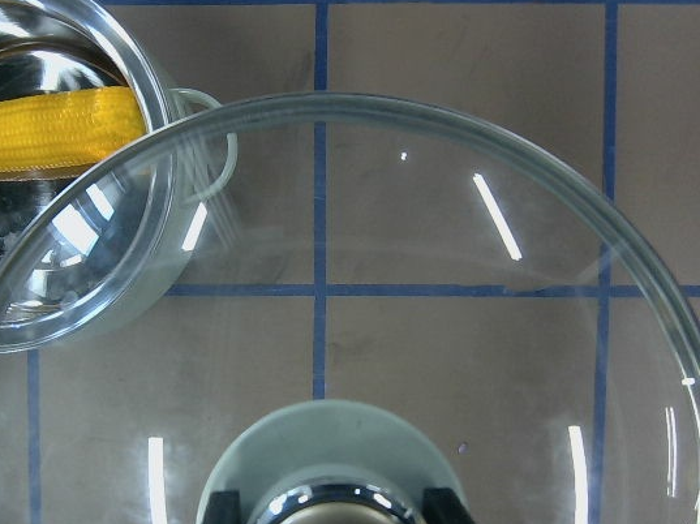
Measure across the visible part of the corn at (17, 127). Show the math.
Actual span ≈ 5.3 cm
Edges: (14, 99), (24, 177)
Span in pixels = √((24 - 14)² + (177 - 99)²) = 79 px
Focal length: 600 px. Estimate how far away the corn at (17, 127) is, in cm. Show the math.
Depth = focal length · actual span / span in pixels = 600 · 5.3 / 79 = 40.3 cm
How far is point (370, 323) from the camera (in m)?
0.502
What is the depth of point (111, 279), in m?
0.343
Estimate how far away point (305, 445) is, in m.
0.159
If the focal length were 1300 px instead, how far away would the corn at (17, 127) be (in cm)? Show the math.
Depth = focal length · actual span / span in pixels = 1300 · 5.3 / 79 = 87.2 cm
